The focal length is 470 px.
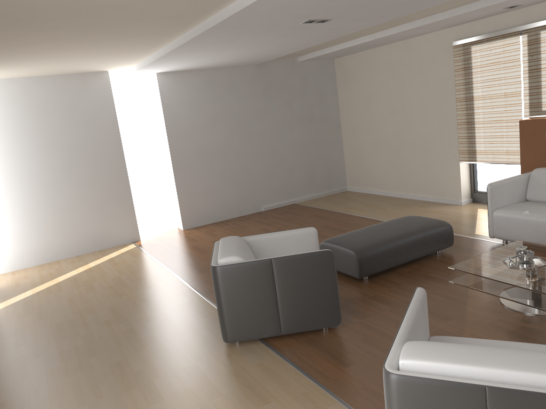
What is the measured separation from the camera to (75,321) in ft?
14.7

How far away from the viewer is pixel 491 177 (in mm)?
6722

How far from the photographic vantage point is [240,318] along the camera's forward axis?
11.5ft

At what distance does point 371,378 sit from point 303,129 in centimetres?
621

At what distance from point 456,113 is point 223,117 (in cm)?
362

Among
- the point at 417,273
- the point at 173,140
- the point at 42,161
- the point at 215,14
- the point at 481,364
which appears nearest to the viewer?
the point at 481,364

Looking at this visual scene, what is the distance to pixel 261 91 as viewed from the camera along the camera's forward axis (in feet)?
26.8

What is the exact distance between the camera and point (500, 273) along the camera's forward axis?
3521 millimetres

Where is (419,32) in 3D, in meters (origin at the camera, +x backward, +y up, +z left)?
(-6.62, 2.41, -2.06)

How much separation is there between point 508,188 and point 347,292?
225cm

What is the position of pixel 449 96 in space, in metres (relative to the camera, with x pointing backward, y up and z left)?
(-6.76, 1.55, -2.52)

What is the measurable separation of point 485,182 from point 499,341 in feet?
16.0

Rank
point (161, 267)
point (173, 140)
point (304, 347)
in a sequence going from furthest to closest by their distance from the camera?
1. point (173, 140)
2. point (161, 267)
3. point (304, 347)

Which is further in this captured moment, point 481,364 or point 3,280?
point 3,280

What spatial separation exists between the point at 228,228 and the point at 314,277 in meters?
4.10

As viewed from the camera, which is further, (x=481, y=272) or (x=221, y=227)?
(x=221, y=227)

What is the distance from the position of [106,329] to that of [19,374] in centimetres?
77

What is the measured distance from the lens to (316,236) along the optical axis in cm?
417

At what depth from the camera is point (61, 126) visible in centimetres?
669

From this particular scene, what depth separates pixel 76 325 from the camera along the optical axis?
4.40 m

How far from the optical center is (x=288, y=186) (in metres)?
8.63

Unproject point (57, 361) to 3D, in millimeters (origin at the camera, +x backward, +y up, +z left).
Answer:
(-3716, -1238, 1691)
